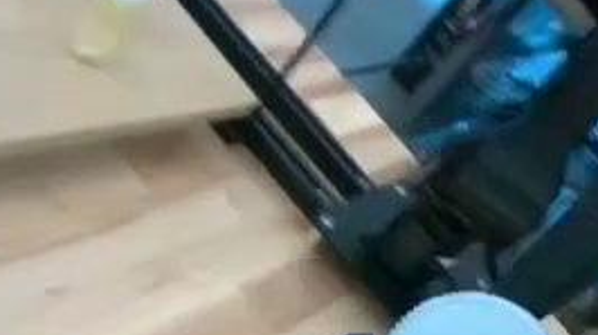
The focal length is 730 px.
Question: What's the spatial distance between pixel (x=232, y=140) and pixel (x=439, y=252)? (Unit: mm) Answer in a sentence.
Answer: As the crow flies, pixel (x=232, y=140) to pixel (x=439, y=252) is 186 mm.

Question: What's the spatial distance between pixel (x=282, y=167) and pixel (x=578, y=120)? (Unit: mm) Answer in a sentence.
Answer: As the crow flies, pixel (x=282, y=167) to pixel (x=578, y=120) is 236 mm.

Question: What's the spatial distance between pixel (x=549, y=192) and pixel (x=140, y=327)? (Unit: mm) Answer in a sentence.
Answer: As the crow flies, pixel (x=549, y=192) to pixel (x=140, y=327) is 268 mm.

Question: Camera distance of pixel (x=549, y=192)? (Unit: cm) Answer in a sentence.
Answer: The distance from the camera to pixel (x=549, y=192) is 46.8 cm.

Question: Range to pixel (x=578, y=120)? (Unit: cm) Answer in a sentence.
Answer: Pixel (x=578, y=120) appears at a camera distance of 45.0 cm.

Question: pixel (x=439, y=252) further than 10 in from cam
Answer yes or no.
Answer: yes

